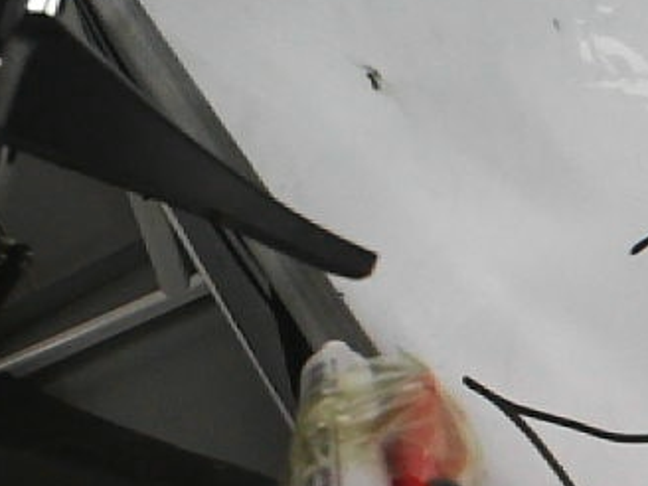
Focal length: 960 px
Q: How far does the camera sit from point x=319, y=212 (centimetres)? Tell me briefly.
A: Point x=319, y=212 has a depth from the camera of 34.8 centimetres.
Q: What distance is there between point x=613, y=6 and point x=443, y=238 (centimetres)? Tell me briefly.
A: The distance of point x=613, y=6 from point x=443, y=238 is about 8.4 centimetres.
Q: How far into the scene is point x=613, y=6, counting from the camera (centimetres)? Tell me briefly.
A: Looking through the camera, point x=613, y=6 is about 27.1 centimetres away.
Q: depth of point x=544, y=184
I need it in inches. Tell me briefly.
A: The distance between the lens and point x=544, y=184 is 11.0 inches.
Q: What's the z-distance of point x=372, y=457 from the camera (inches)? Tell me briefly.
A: Relative to the camera, point x=372, y=457 sits at a depth of 5.0 inches.
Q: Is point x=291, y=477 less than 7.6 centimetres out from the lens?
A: No.
